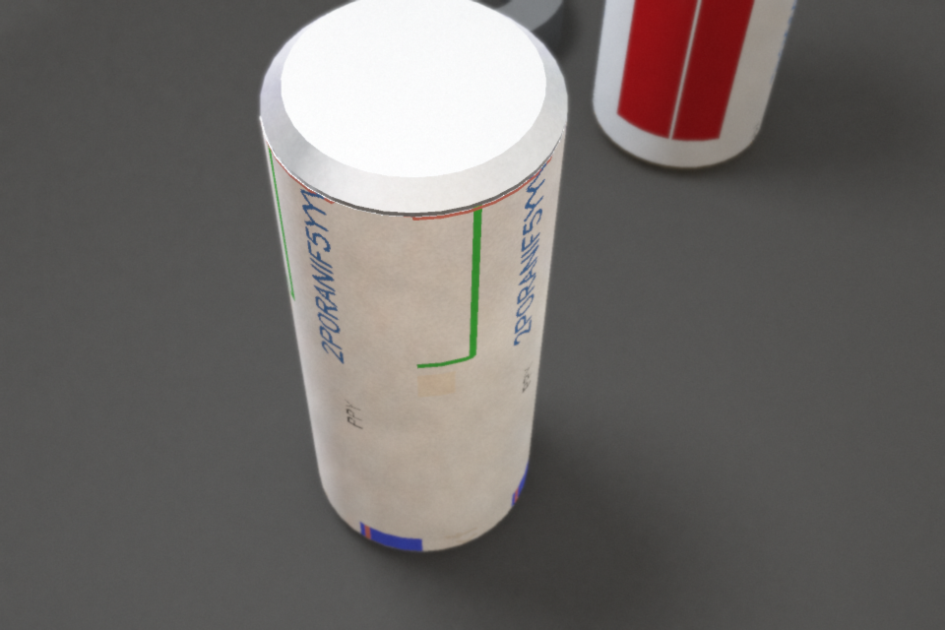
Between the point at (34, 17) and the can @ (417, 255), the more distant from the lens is the point at (34, 17).
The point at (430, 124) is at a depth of 8.0 inches.
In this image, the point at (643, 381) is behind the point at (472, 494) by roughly 2.1 inches.
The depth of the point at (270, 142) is 8.1 inches.
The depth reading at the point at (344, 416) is 10.2 inches.
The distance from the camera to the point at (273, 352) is 13.3 inches.
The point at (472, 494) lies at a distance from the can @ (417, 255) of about 3.6 inches.
